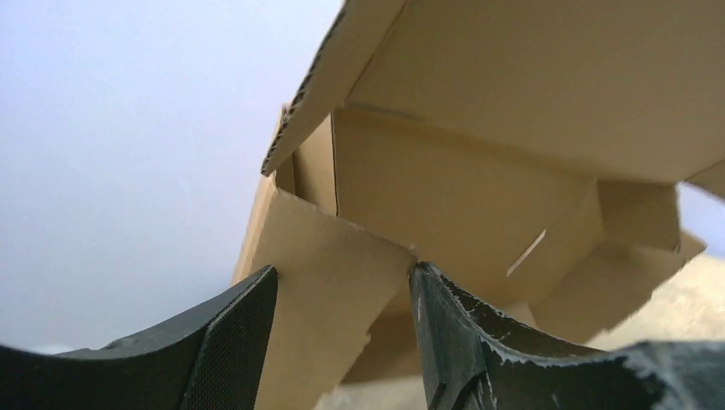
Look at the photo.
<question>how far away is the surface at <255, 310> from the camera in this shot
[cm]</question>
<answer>11.4cm</answer>
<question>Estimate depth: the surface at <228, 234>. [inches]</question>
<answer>20.2in</answer>
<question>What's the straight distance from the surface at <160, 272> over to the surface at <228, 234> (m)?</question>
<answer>0.096m</answer>
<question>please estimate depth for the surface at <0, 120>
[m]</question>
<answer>0.352m</answer>
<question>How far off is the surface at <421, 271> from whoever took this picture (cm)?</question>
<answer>13.6cm</answer>
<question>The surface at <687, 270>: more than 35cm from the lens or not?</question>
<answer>yes</answer>
